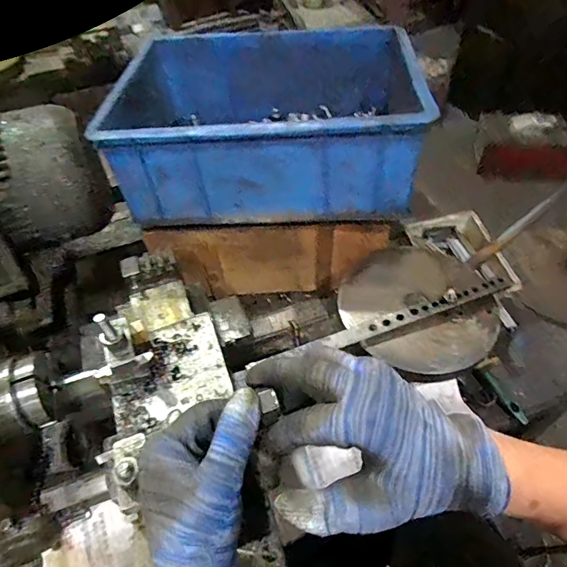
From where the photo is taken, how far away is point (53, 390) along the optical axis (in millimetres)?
420

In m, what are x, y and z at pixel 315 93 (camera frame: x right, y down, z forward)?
(0.054, -0.317, 0.728)

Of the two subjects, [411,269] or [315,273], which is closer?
[411,269]

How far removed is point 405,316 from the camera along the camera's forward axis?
0.51 meters

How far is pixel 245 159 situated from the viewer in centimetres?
52.2

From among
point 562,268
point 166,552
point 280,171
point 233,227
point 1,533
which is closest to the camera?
point 166,552

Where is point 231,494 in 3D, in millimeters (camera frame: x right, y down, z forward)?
(-28, 114, 235)

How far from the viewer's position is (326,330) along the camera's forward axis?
55.9 cm

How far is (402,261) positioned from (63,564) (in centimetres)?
54.1

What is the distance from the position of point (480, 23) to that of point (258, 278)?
2040 mm

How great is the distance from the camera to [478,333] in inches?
19.88

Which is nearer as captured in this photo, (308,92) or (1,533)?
(1,533)

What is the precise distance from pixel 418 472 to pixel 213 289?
20.28 inches

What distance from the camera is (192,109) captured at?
0.74 meters

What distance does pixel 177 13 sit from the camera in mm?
1044

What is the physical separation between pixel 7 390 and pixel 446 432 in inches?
14.01

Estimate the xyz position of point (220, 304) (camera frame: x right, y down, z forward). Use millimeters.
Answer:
(-80, 27, 550)

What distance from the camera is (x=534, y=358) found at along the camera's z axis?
0.65 m

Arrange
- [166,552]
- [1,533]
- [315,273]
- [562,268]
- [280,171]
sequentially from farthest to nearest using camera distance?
[562,268]
[315,273]
[280,171]
[1,533]
[166,552]

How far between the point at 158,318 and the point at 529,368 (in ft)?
1.75

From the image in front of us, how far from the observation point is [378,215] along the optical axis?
22.70 inches

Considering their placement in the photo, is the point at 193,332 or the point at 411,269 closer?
the point at 193,332

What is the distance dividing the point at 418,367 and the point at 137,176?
404mm
